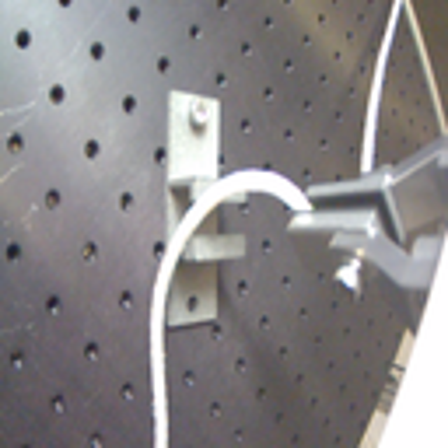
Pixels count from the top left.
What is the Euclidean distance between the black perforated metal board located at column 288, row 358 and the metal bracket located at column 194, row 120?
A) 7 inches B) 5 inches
B
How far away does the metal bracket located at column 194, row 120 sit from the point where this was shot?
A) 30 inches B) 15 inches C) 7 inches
C
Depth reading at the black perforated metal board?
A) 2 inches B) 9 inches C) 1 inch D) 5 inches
B
